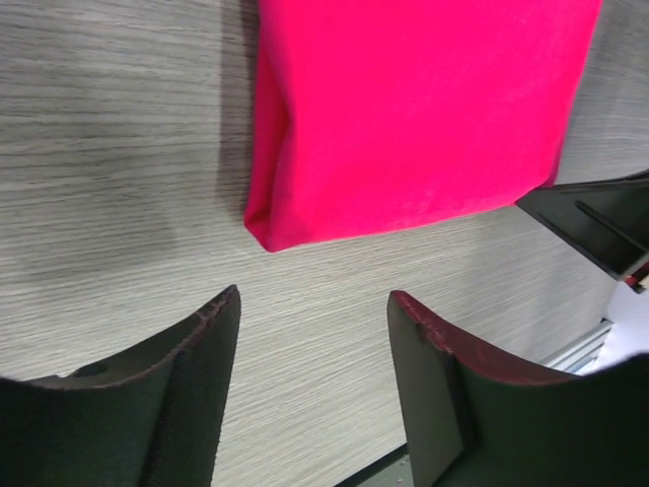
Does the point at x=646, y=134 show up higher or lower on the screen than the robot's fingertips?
Higher.
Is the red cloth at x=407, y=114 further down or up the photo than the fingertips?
Up.
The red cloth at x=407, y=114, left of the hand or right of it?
Right.
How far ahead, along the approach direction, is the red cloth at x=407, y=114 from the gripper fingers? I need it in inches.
3.3 inches.
